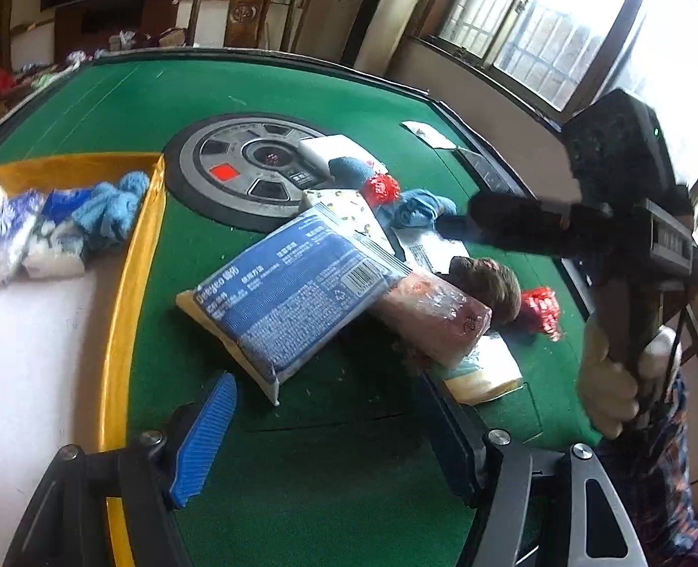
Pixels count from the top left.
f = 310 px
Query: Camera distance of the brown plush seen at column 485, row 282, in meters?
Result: approx. 0.226 meters
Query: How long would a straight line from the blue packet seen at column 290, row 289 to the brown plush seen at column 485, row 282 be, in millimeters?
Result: approx. 149 millimeters
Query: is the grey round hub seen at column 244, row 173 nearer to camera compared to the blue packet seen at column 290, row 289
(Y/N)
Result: N
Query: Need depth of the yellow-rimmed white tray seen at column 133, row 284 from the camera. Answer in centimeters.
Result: approx. 13.7 centimeters
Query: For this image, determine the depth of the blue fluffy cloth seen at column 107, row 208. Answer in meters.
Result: approx. 0.141 meters
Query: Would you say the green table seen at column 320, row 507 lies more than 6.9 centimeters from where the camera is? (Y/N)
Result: Y
